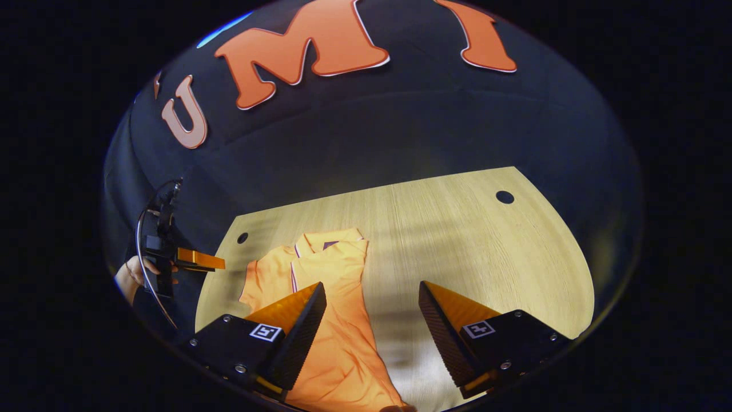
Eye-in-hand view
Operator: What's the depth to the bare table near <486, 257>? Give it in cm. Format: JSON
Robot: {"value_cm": 29.5}
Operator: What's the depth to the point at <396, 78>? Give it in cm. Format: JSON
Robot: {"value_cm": 27.1}
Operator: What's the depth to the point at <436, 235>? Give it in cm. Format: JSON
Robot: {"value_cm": 37.4}
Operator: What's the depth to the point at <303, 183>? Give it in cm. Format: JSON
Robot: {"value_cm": 52.4}
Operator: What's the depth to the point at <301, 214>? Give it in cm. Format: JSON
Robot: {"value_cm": 55.5}
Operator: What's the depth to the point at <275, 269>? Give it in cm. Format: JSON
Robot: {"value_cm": 40.2}
